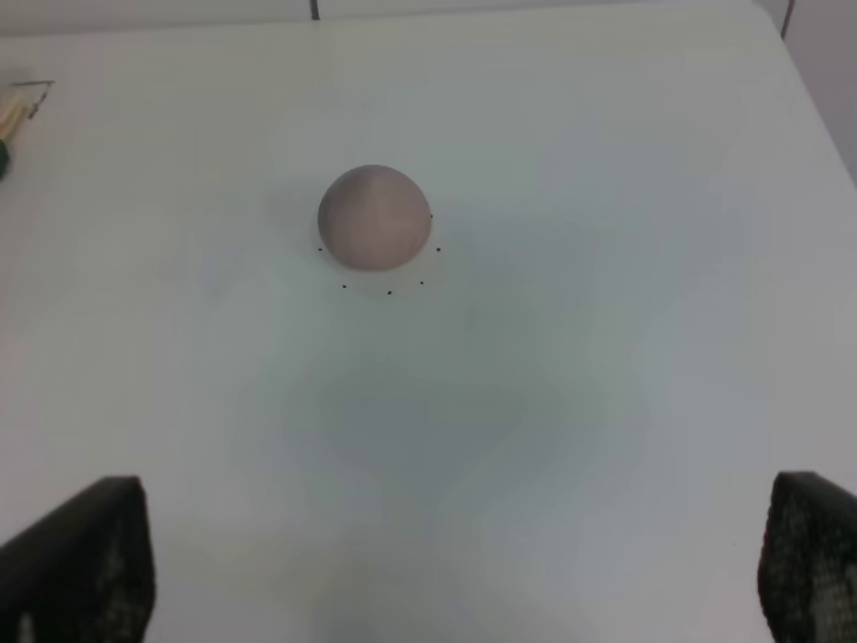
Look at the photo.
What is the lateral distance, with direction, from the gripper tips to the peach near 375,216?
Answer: 32 mm left.
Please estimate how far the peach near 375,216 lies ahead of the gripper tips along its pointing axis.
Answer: Roughly 356 mm.
